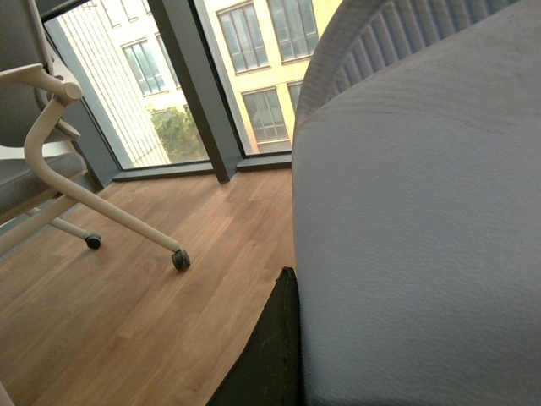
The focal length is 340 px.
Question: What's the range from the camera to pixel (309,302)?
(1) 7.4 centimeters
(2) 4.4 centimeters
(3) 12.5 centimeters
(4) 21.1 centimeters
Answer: 1

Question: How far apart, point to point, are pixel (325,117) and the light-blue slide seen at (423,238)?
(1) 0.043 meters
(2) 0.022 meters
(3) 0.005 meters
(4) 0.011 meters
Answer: 1

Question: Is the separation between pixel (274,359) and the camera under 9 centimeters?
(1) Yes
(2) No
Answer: 1

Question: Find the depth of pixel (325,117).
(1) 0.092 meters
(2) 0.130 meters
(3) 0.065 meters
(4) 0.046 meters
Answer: 1

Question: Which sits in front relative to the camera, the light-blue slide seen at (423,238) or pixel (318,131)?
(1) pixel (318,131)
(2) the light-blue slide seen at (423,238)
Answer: 2

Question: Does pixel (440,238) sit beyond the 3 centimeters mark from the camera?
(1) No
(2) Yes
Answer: 2

